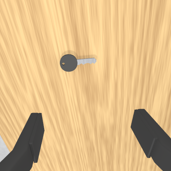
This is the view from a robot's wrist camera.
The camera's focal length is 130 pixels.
- distance from fingertips to the key seen at (73, 62): 5 inches
